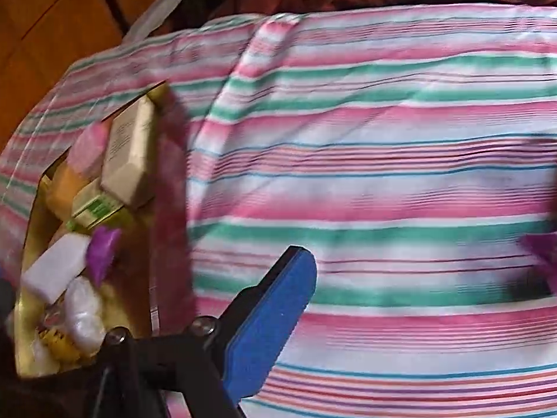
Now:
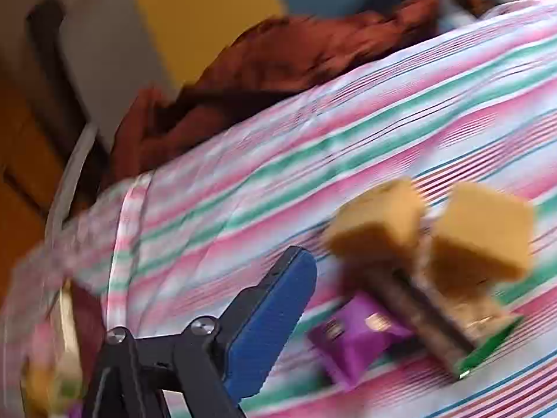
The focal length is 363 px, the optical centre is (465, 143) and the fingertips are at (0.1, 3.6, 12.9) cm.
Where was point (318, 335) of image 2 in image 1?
[546, 243]
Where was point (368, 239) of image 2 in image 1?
out of view
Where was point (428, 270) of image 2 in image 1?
out of view
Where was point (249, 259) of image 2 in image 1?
[440, 138]
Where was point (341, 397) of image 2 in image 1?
[547, 314]
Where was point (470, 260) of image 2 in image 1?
out of view
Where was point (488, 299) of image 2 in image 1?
out of view
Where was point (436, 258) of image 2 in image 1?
out of view
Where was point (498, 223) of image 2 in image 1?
out of view
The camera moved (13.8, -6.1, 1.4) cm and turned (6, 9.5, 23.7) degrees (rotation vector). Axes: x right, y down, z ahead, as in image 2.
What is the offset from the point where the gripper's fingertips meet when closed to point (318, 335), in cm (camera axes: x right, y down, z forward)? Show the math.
Match in image 1: (546, 243)
Lens distortion: too large to triangulate
Estimated depth ≈ 20.2 cm
Right of the camera ≈ -9.7 cm
Down from the camera ≈ 12.7 cm
From the fingertips = (right, down, depth) − fingertips = (-9.7, 12.7, 20.2) − (0.1, 3.6, 12.9) = (-9.8, 9.1, 7.3) cm
Between the fingers? no
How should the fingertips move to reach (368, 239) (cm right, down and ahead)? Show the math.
Match in image 1: out of view, so can't triangulate
Estimated depth ≈ 23.4 cm
Right of the camera ≈ -6.6 cm
Down from the camera ≈ 6.5 cm
From the fingertips = (right, down, depth) − fingertips = (-6.6, 6.5, 23.4) − (0.1, 3.6, 12.9) = (-6.7, 2.9, 10.5) cm
Between the fingers? no
